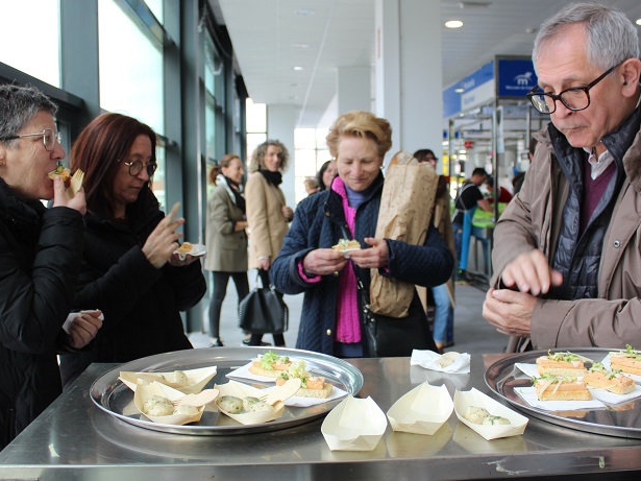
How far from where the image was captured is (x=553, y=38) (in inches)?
59.5

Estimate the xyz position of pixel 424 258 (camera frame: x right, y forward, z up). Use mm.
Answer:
(392, 2327, -67)

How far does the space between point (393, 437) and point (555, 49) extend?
1.03m

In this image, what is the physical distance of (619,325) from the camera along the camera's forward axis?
1400 millimetres

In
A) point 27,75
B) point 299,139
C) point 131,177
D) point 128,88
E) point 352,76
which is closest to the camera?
point 131,177

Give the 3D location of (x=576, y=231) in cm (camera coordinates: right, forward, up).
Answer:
(67, 162, 2)

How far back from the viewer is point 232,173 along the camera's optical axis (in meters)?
6.21

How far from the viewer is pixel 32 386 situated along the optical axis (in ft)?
4.94

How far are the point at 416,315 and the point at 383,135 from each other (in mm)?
720

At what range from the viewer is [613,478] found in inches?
50.1

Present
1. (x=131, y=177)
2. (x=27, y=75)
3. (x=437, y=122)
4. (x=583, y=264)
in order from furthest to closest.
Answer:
(x=437, y=122) > (x=27, y=75) > (x=131, y=177) > (x=583, y=264)

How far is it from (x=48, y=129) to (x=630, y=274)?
4.95ft

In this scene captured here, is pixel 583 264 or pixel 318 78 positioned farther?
pixel 318 78

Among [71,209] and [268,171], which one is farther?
[268,171]

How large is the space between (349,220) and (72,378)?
1.15m

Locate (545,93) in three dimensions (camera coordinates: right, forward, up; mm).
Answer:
(558, 1527, 364)

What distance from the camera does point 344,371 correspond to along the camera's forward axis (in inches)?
54.6

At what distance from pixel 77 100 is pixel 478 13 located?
6897 millimetres

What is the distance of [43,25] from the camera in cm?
312

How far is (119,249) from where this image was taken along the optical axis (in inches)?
81.5

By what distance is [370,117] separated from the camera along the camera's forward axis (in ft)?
7.97

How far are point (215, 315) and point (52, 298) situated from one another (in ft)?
14.4
